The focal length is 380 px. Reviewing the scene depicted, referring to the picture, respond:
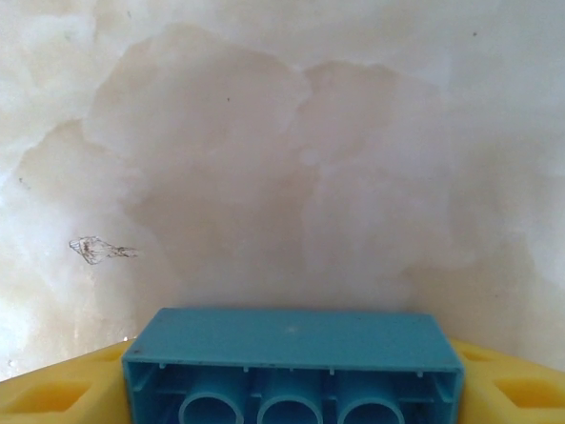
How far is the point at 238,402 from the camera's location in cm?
7.4

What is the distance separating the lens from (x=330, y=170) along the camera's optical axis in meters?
0.083

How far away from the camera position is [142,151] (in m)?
0.086

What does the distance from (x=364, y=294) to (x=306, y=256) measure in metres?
0.017

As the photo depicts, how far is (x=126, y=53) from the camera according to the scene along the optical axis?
81 millimetres

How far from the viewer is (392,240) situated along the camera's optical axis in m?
0.086

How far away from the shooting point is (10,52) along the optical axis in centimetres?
8.3

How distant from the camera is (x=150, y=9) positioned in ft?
0.256

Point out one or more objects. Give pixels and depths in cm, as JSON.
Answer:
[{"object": "blue lego", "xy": [291, 364], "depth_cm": 6.9}]

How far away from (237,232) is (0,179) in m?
0.058

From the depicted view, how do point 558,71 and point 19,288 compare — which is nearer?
point 558,71

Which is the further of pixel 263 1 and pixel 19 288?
pixel 19 288

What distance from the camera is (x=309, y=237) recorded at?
0.286 feet

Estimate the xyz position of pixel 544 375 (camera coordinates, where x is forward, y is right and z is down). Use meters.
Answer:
(0.068, 0.049, 0.031)

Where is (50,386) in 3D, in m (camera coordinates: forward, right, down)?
(0.070, -0.044, 0.033)

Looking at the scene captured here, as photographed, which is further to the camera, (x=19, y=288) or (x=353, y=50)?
(x=19, y=288)

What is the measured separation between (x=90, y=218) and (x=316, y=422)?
0.226 feet

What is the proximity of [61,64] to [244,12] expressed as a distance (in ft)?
0.137
